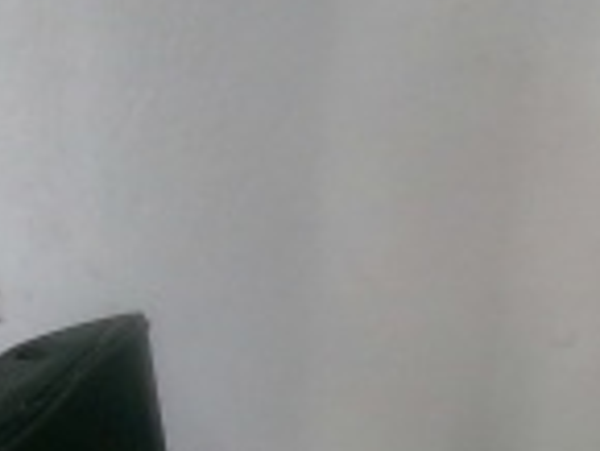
Query: If I drew a straight line from point (333,378) to point (357,93), how long would it be?
[A] 3.2 inches
[B] 12.4 inches
[C] 6.3 inches
[D] 1.6 inches
Result: A
Query: Where along the depth axis is point (180,179), counting from the camera?
[A] 21.7 inches
[B] 102.0 inches
[C] 10.0 inches
[D] 47.1 inches
Result: C
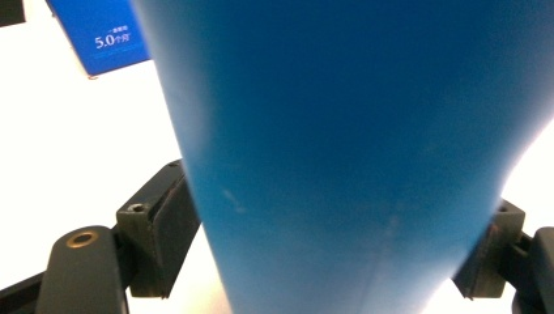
Query: If I drew a straight line from point (67,110) to point (171,238), how long would it be?
[A] 9.4 inches
[B] 13.6 inches
Result: A
Query: Where along the depth axis is point (171,238), counting from the camera?
[A] 3.0 inches
[B] 4.3 inches
[C] 6.3 inches
Result: A
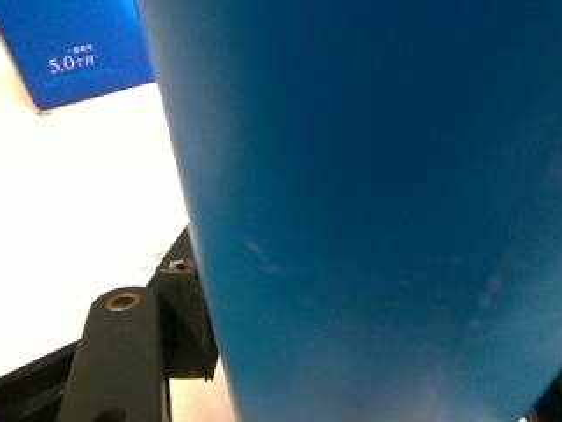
Query: If I drew a straight line from point (36,88) to point (53,366), how long would it be?
[A] 65.5 inches
[B] 11.0 inches
[C] 19.9 inches
[D] 36.1 inches
Result: B
Query: Where along the depth axis is point (150,218), counting from the camera?
[A] 11.9 inches
[B] 8.0 inches
Result: B
